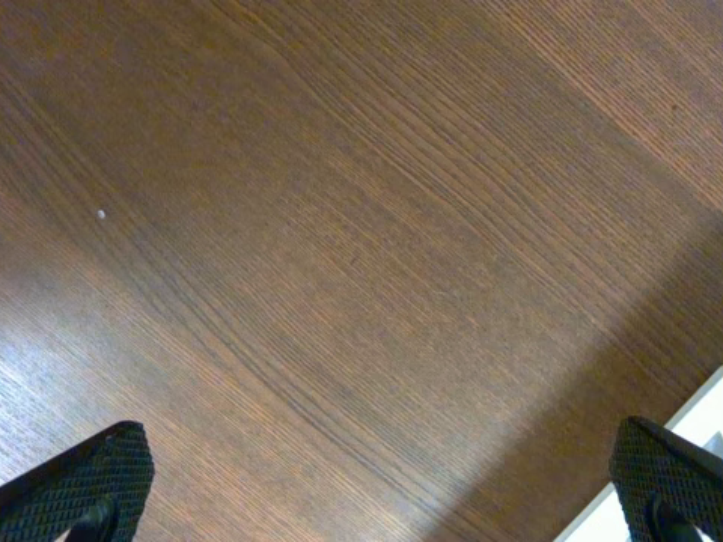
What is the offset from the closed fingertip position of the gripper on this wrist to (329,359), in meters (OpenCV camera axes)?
(-0.024, 0.022, 0.219)

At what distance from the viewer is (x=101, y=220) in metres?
0.322

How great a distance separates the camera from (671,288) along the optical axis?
290 mm

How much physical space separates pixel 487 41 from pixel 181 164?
0.669 ft

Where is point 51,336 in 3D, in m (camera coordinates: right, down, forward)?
(-0.204, 0.043, 0.331)

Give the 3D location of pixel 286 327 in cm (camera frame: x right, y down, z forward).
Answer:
(-4.7, 3.6, 31.5)

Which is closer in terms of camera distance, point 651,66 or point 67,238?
point 651,66

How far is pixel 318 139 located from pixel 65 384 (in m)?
0.234

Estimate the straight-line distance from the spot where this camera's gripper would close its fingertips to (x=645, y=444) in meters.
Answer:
0.047

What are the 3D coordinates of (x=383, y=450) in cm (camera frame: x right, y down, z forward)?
(1.4, 11.6, 31.5)

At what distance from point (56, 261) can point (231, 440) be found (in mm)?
163

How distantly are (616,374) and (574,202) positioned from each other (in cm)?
11.1

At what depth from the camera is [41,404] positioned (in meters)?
0.336

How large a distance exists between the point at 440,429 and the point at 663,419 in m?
0.141

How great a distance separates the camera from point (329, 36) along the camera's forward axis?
300 millimetres

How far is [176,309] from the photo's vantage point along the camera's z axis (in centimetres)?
32.1

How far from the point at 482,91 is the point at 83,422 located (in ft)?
1.104

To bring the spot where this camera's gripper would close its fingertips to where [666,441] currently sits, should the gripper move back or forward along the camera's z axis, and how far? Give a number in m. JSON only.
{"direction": "back", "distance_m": 0.018}

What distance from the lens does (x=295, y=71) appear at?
304 millimetres

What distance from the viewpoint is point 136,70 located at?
31.3 cm

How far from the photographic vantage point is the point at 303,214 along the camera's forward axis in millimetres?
309

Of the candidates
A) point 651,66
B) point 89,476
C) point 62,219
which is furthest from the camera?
point 62,219

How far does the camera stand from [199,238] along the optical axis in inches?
12.46

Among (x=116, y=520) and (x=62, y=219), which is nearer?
(x=116, y=520)

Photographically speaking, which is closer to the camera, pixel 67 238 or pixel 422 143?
pixel 422 143

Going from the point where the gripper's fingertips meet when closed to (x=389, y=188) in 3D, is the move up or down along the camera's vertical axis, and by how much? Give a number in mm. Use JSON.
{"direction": "up", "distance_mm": 85}

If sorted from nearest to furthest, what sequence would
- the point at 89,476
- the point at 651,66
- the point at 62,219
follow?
the point at 89,476 < the point at 651,66 < the point at 62,219
